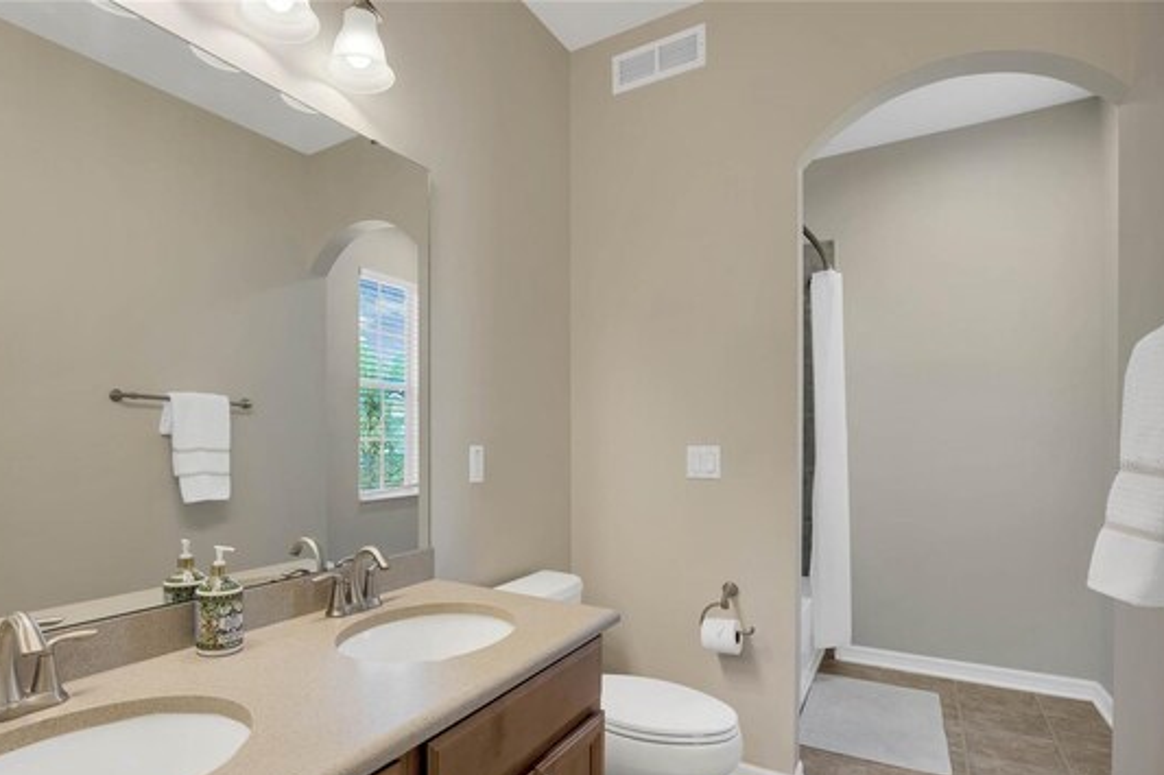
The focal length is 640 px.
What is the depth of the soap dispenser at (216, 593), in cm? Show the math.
Opposite edges: (218, 544), (219, 656)
Physical span: about 20.7 cm
Apparent span = sqrt((219 - 218)^2 + (656 - 544)^2) = 112 px
Depth = focal length * physical span / apparent span = 640 * 20.7 / 112 = 118.3 cm
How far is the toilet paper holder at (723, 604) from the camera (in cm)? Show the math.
Opposite edges: (697, 625), (753, 625)
Physical span: about 19.8 cm
Apparent span = 753 - 697 = 56 px
Depth = focal length * physical span / apparent span = 640 * 19.8 / 56 = 226.3 cm
